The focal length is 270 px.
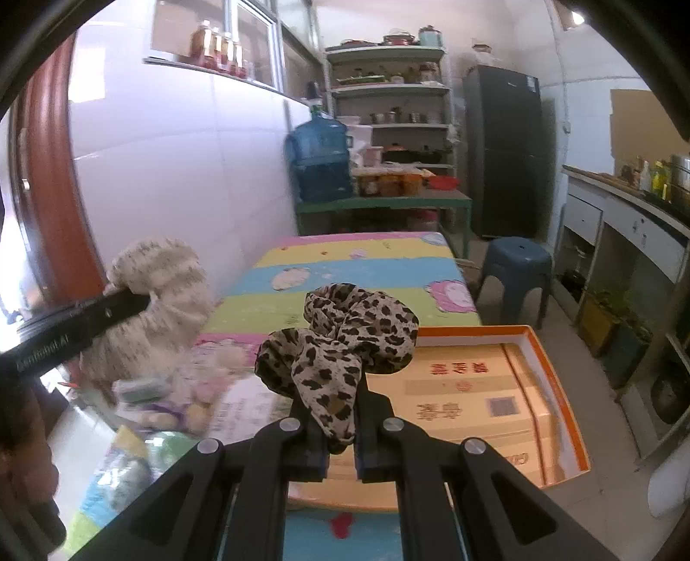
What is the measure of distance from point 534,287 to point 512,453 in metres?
1.003

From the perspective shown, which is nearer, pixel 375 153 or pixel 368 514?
pixel 368 514

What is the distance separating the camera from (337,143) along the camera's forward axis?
1114 millimetres

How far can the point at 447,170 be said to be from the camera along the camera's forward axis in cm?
202.9

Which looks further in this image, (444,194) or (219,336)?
(444,194)

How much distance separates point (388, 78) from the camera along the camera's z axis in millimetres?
1863

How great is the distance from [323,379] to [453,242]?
173.9 cm

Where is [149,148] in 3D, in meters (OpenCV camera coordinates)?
(-0.386, -0.274, 0.376)

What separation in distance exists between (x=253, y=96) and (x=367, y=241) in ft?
2.273

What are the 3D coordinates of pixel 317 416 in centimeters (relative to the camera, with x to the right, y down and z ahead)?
(-0.9, 4.5, 8.0)

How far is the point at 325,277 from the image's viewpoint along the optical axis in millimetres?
565

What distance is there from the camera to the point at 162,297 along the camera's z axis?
13.2cm

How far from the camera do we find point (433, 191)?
4.135 feet

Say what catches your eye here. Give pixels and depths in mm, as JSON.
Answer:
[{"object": "orange-rimmed box", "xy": [552, 378], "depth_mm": 233}, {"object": "counter", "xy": [354, 255], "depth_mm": 653}, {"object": "leopard-print scrunchie", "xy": [341, 345], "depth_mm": 111}]

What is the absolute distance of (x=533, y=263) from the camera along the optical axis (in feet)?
2.906

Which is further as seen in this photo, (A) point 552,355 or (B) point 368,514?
(A) point 552,355

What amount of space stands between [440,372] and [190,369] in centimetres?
36.6

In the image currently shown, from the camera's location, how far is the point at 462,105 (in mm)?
1847
